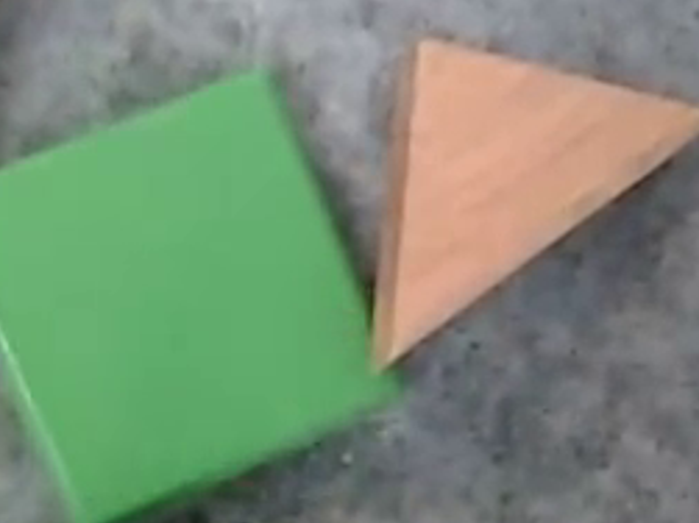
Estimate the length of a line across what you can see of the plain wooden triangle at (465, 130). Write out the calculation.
Physical size ≈ 2.4 cm
Edge pixels: (408, 52), (550, 245)
Size in the image = √((550 - 408)² + (245 - 52)²) = 240 px
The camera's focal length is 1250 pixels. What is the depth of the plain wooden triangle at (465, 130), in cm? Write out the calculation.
Distance from the camera = focal length × physical size / size in the image = 1250 × 2.4 / 240 = 12.5 cm
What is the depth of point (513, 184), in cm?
12.6
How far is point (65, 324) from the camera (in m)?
0.117
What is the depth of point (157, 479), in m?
0.119
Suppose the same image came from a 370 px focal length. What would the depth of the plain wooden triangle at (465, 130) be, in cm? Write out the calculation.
Distance from the camera = focal length × physical size / size in the image = 370 × 2.4 / 240 = 3.7 cm
